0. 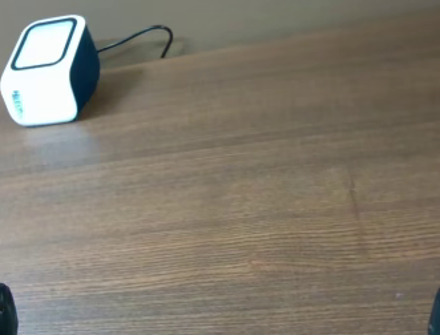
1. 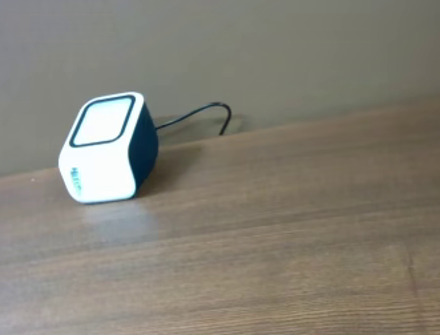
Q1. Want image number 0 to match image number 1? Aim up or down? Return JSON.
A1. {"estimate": "up"}

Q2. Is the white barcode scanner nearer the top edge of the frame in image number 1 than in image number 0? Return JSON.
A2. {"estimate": "no"}

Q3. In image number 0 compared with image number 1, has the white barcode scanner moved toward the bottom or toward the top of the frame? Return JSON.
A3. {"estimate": "toward the top"}

